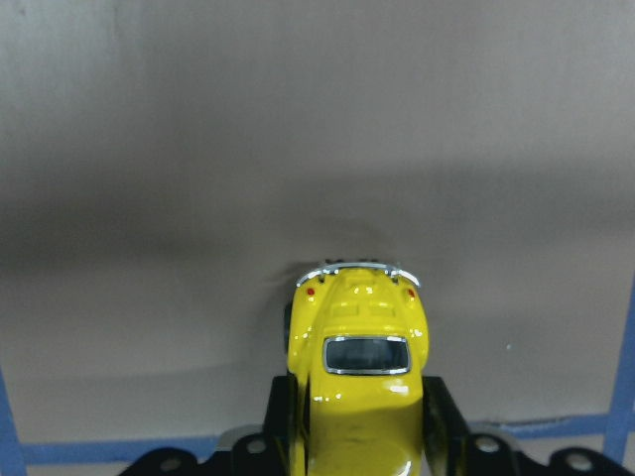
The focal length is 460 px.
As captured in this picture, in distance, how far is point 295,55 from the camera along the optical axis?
0.474ft

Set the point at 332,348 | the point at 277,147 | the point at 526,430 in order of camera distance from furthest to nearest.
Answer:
1. the point at 526,430
2. the point at 277,147
3. the point at 332,348

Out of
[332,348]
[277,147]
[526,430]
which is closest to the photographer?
[332,348]

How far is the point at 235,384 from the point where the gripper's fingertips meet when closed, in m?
0.047

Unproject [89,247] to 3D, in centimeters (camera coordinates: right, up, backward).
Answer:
(-8.0, -0.4, -15.9)

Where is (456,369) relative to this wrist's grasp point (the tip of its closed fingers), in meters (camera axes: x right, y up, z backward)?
(0.040, 0.007, -0.017)

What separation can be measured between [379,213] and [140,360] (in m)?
0.104

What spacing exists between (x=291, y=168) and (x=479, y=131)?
6.4 cm

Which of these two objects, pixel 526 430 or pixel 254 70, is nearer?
pixel 254 70

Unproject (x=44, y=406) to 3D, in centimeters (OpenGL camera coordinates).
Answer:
(-10.6, -6.5, -17.5)

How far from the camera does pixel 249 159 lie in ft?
0.501

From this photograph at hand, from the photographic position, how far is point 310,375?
0.438 feet

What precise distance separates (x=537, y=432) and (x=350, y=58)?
6.45 inches

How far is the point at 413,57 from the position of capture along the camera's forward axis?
0.146m

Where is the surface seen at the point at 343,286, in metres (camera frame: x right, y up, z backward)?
(0.007, -0.016, -0.146)

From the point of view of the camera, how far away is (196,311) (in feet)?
0.548

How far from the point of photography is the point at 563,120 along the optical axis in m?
0.153

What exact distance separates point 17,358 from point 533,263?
0.193 m

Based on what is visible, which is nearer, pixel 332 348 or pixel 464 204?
pixel 332 348

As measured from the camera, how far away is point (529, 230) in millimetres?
164

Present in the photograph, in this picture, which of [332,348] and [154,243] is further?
[154,243]

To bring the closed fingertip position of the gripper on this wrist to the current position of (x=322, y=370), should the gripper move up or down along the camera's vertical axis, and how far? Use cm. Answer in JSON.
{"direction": "up", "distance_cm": 2.1}

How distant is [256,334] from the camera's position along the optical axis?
0.170m

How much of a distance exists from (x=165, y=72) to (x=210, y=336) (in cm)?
9.3

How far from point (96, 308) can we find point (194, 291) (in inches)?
1.42

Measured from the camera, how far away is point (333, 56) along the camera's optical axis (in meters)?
0.145

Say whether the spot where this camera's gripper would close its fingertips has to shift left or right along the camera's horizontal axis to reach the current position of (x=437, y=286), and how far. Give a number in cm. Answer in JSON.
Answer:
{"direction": "right", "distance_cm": 3.0}
